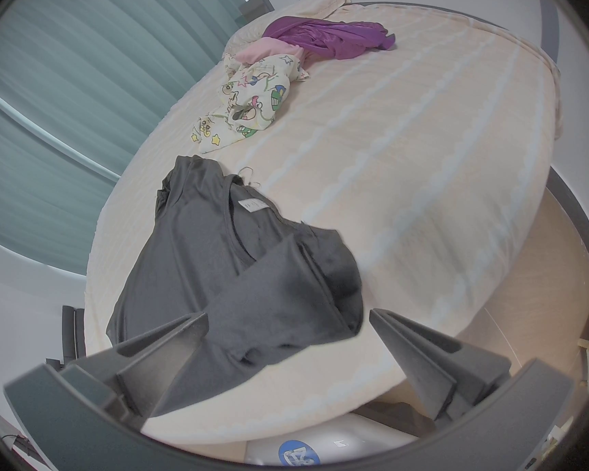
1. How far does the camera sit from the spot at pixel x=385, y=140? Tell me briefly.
Approximately 18 cm.
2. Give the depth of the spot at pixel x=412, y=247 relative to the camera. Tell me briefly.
It's about 14 cm away.
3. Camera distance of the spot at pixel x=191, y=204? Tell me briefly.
28 cm.
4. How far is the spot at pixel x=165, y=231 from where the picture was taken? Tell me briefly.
Roughly 29 cm from the viewpoint.
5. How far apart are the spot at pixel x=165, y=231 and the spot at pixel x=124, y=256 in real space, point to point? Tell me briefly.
roughly 27 cm
